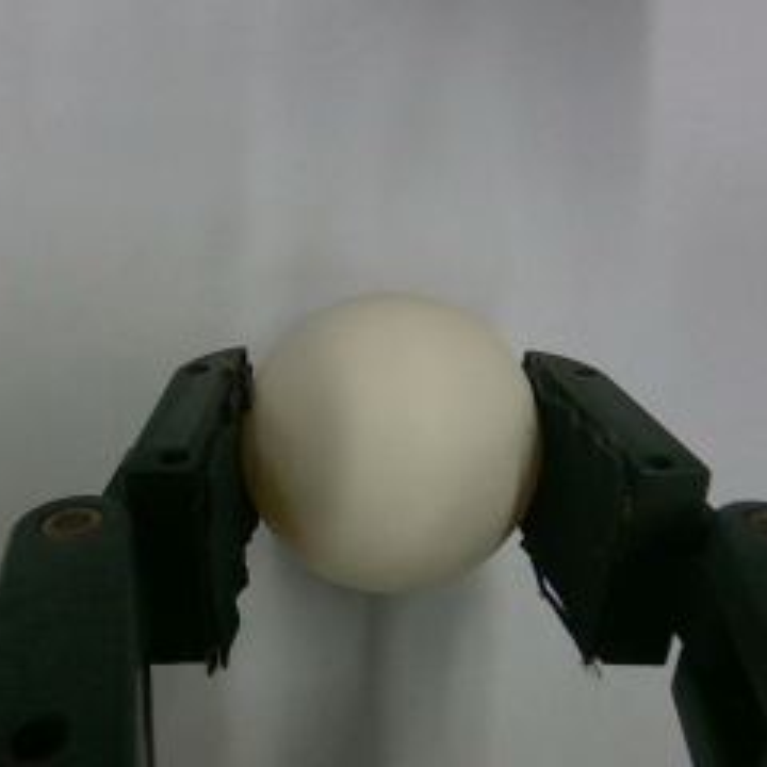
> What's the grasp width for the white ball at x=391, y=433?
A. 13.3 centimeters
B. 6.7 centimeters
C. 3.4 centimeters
C. 3.4 centimeters
